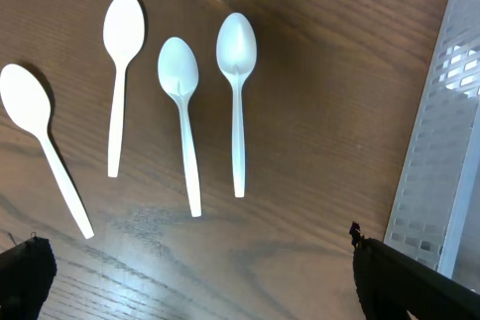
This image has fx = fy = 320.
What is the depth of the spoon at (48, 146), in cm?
28.6
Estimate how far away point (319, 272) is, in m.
0.29
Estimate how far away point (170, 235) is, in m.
0.29
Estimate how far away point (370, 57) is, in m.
0.31
